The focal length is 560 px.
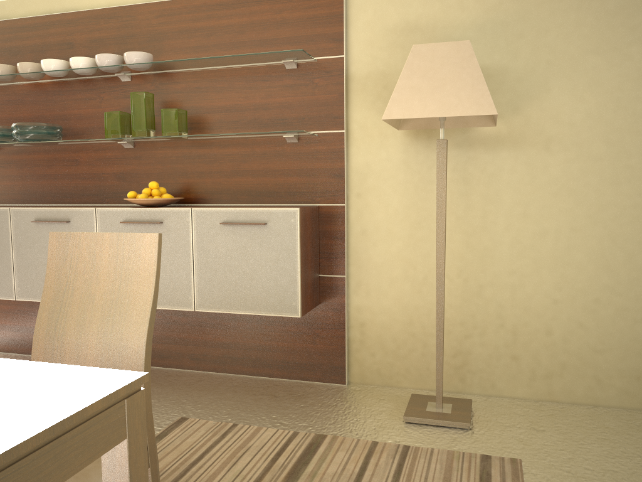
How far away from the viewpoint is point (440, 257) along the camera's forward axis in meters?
2.70

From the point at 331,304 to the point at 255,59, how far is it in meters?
1.42

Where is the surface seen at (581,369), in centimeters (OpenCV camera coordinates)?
(135, 67, 288)

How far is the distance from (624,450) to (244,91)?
2623 millimetres

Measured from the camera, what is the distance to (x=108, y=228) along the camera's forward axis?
10.4 feet

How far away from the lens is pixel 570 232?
2830 millimetres

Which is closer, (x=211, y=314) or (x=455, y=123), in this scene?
(x=455, y=123)

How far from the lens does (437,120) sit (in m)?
2.89

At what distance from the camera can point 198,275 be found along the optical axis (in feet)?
9.95

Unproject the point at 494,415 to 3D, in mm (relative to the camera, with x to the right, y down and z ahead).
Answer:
(866, 870, 2769)

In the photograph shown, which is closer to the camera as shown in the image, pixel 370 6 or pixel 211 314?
pixel 370 6

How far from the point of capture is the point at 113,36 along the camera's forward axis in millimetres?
3434

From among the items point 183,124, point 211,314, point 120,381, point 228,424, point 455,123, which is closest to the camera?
point 120,381

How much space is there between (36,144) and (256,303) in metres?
1.78

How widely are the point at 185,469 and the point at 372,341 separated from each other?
1297 mm

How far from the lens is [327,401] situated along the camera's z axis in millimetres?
2968

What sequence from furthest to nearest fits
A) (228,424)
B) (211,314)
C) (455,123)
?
(211,314)
(455,123)
(228,424)

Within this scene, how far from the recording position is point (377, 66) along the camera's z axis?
3.03 m

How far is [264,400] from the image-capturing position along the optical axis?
9.86 ft

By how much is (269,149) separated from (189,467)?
1746mm

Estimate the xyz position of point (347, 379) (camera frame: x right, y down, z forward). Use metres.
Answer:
(0.15, 0.80, 3.21)

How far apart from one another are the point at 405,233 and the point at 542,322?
2.78 feet

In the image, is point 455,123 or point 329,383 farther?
point 329,383
